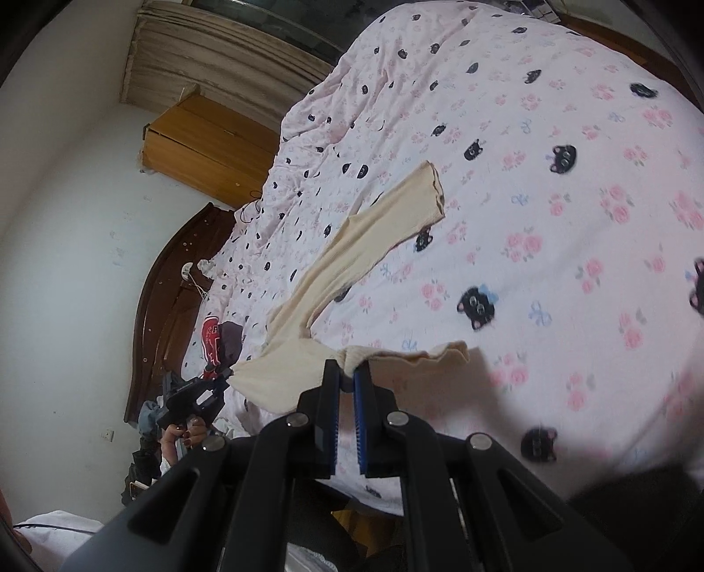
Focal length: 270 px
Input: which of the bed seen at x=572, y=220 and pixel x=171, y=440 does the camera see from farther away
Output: pixel x=171, y=440
